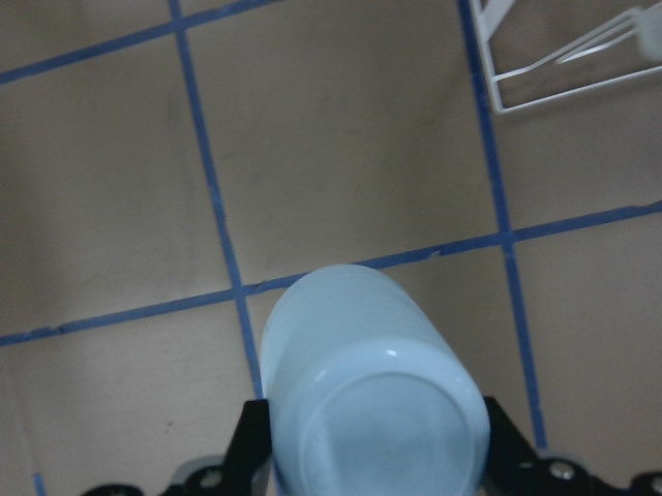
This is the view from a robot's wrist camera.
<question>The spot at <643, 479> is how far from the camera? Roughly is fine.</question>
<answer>About 102 mm.</answer>
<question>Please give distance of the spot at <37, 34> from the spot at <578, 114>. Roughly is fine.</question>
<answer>Somewhere around 474 mm.</answer>
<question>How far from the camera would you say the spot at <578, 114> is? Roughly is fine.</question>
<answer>Estimated at 384 mm.</answer>
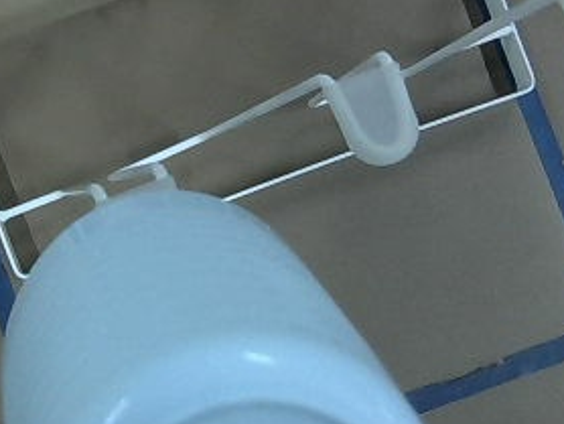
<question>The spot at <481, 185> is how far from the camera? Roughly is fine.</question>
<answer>About 411 mm.</answer>
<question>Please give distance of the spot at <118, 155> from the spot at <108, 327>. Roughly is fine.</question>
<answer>Somewhere around 244 mm.</answer>
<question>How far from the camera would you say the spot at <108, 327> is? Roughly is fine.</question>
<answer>Estimated at 144 mm.</answer>
